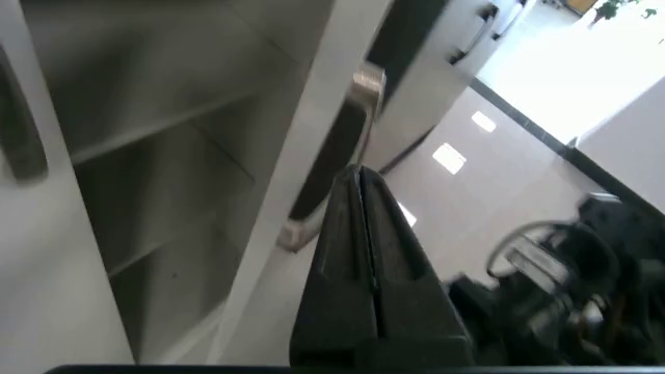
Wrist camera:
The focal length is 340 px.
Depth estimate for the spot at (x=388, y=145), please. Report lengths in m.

0.818m

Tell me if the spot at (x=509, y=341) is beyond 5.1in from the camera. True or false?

True

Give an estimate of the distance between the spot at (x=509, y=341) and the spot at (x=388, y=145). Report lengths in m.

0.581m

